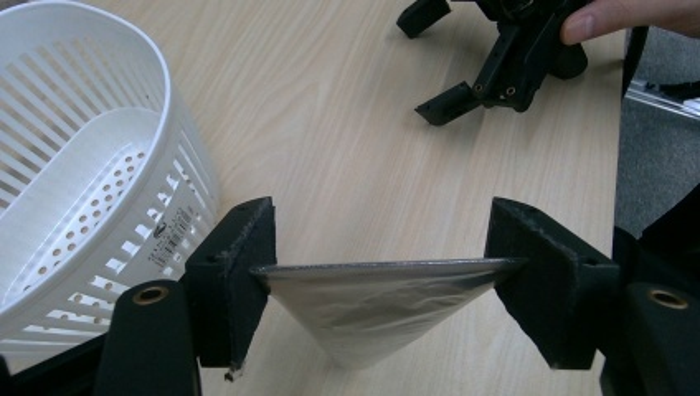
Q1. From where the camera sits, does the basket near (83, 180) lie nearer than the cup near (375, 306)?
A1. no

